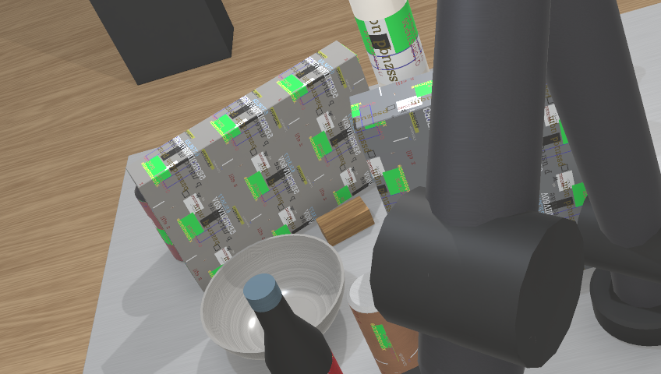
camera-to-box @ (259, 164) distance:
110.0 centimetres.
the block @ (345, 221) depth:
112.6 centimetres.
the bowl @ (298, 281) camera distance:
109.8 centimetres.
